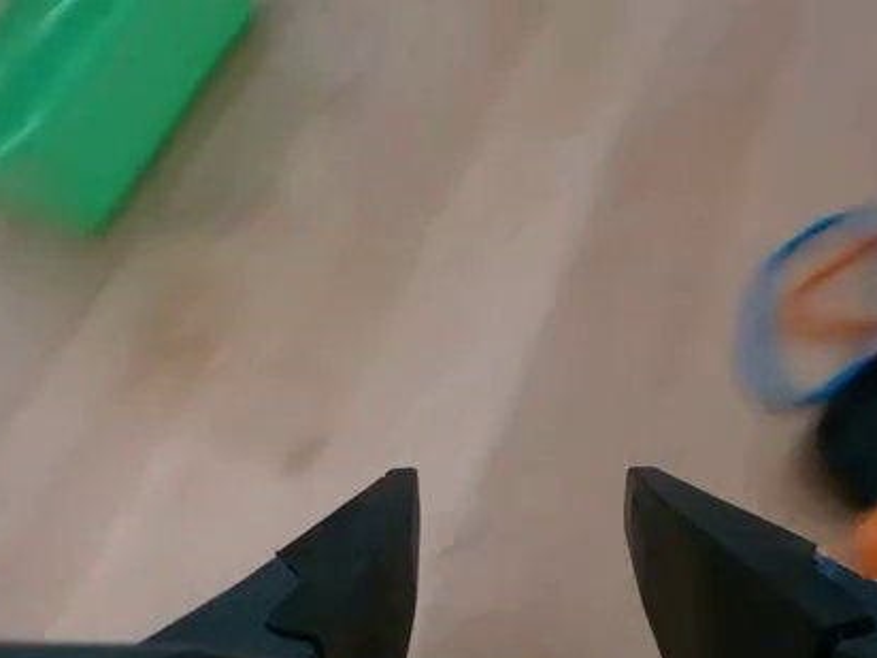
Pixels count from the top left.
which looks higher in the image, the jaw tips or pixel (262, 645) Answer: The jaw tips
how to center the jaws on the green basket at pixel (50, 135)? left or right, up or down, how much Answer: Left by 12.4 centimetres; up by 5.7 centimetres
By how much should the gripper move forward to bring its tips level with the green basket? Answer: Approximately 10.6 centimetres
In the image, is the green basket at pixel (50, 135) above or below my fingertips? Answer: Above
